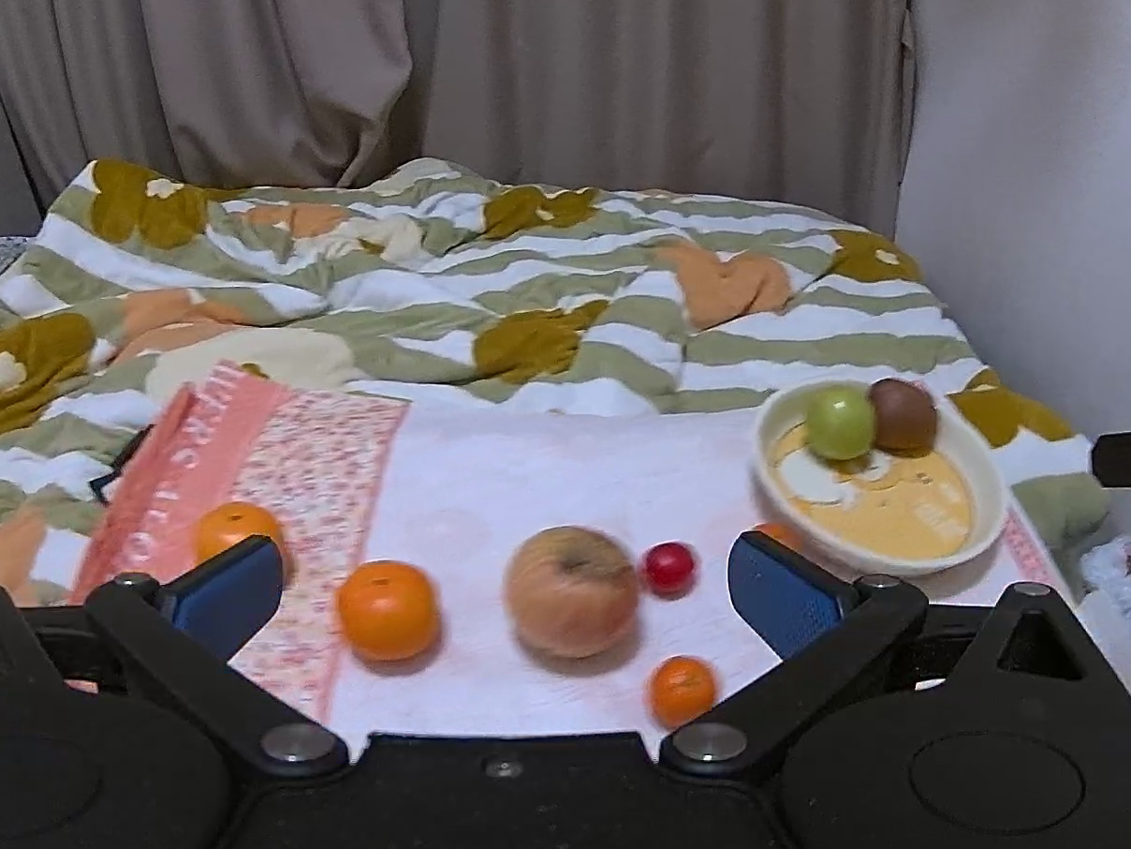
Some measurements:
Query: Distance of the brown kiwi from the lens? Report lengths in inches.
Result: 18.2
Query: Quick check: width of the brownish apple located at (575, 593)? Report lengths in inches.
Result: 2.8
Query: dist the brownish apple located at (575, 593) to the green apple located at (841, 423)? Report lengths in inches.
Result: 9.8
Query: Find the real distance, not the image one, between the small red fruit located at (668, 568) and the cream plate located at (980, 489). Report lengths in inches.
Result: 10.2
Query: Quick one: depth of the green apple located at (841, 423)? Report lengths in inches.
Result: 17.8
